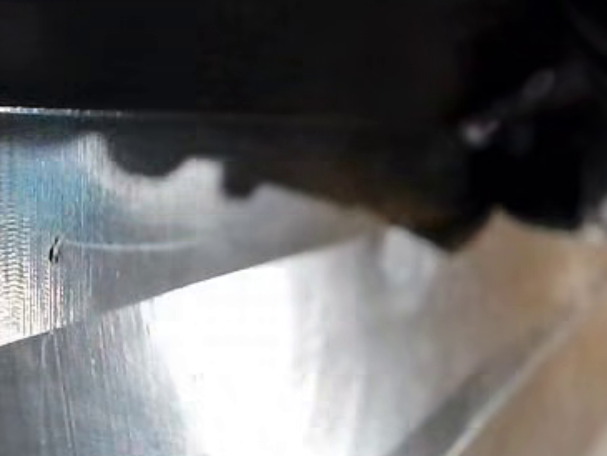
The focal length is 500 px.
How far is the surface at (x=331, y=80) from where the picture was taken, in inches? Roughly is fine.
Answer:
I'd say 3 in.
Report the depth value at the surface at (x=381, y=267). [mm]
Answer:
It's about 113 mm away.
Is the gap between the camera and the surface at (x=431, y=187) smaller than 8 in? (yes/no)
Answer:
yes
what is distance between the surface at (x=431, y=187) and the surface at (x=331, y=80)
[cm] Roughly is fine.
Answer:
It comes to 4 cm.
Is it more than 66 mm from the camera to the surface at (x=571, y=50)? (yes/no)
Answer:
yes
